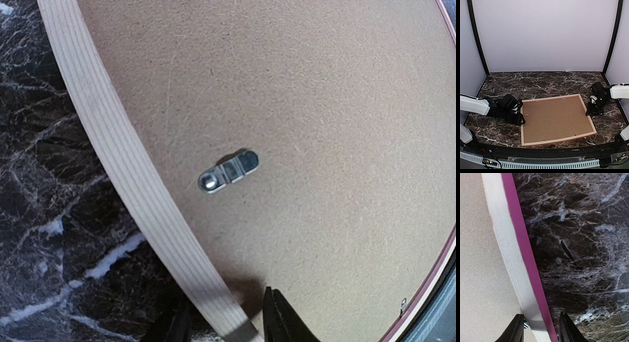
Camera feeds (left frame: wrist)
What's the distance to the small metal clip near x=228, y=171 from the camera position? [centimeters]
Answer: I'd say 9.5 cm.
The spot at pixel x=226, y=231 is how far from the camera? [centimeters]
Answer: I'd say 9.4 cm.
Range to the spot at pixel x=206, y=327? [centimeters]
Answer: Depth: 9.6 cm.
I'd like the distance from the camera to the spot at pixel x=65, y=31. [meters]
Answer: Maybe 0.069 m.
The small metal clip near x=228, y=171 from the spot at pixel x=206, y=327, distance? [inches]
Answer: 2.8 in or so.
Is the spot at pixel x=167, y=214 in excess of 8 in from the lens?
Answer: Nope
